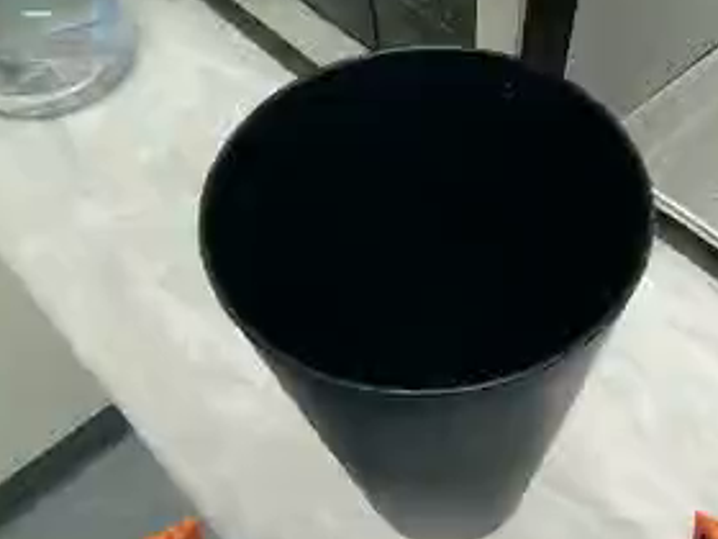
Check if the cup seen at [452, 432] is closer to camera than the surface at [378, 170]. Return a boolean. True
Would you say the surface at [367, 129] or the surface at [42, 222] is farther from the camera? Of the pair the surface at [367, 129] and the surface at [42, 222], the one farther out is the surface at [42, 222].
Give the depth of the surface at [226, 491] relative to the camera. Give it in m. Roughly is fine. Measured from the camera, the surface at [226, 491] is 0.27 metres away.
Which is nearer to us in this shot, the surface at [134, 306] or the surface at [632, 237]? From the camera's viewpoint, the closer of the surface at [134, 306] and the surface at [632, 237] is the surface at [632, 237].
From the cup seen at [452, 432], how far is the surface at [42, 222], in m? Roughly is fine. The Euclidean distance from the cup seen at [452, 432] to the surface at [42, 222] measures 0.33 metres.
